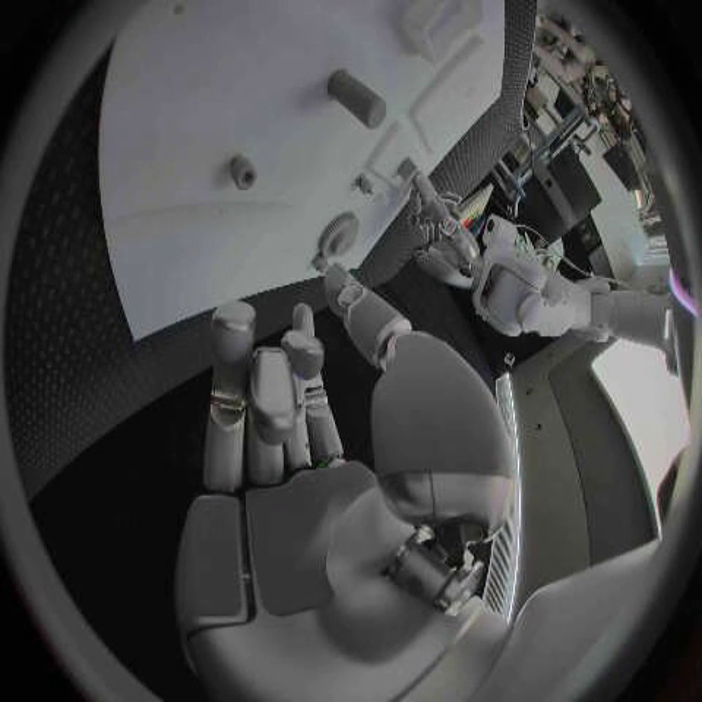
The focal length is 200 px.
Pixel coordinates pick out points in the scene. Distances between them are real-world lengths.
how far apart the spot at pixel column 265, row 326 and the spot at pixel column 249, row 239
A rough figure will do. About 18 cm apart.
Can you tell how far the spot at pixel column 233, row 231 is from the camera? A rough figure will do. The depth is 13 cm.
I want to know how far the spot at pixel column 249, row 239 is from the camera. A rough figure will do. The depth is 15 cm.
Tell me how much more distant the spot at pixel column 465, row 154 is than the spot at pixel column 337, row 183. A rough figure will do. Estimated 11 cm.
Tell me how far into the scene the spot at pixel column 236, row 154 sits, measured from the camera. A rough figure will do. 8 cm.
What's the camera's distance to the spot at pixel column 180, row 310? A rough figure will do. About 15 cm.
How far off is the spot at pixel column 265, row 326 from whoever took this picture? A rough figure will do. Roughly 32 cm.
